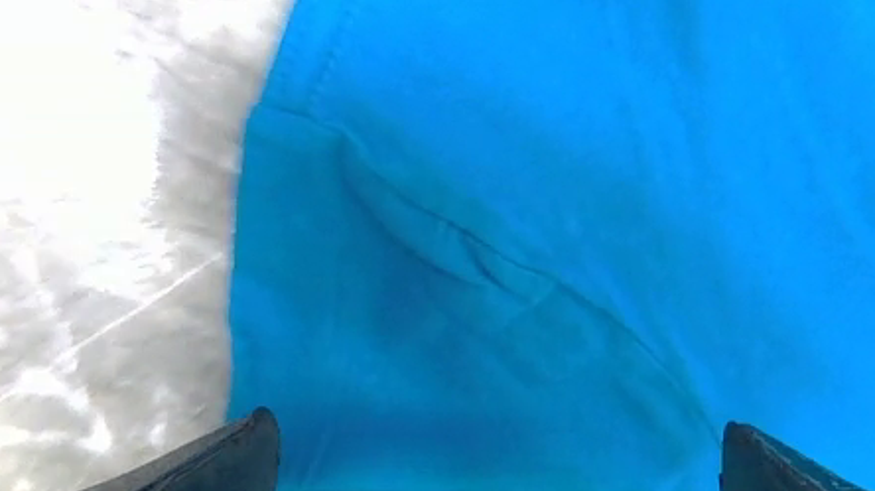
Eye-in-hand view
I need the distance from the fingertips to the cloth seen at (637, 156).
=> 6.7 cm
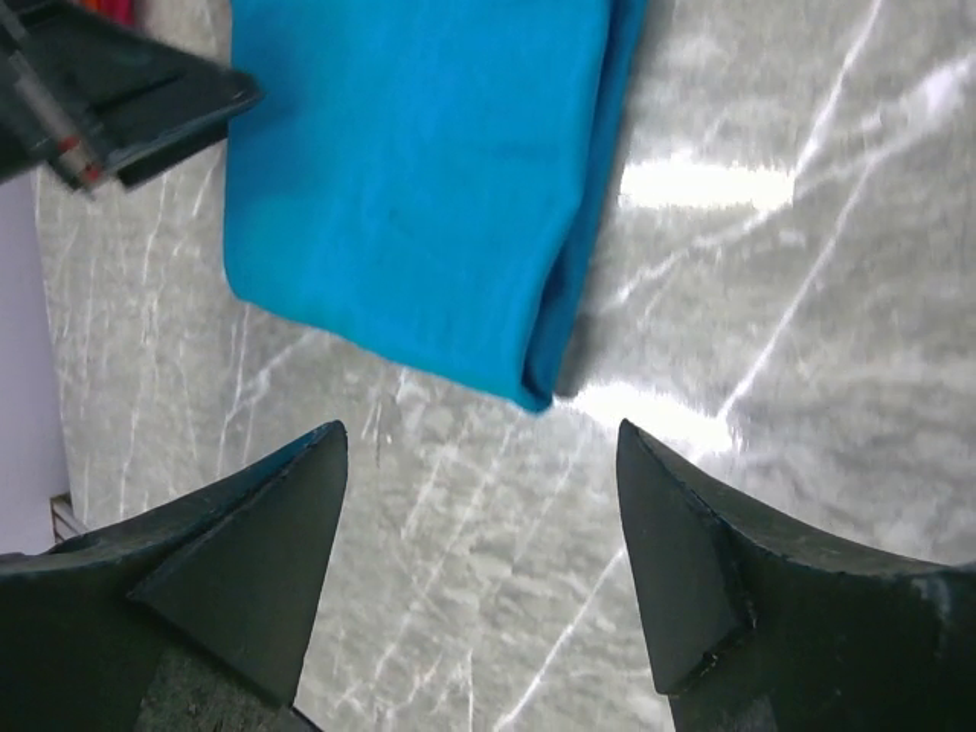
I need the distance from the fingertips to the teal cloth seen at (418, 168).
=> 16.5 cm
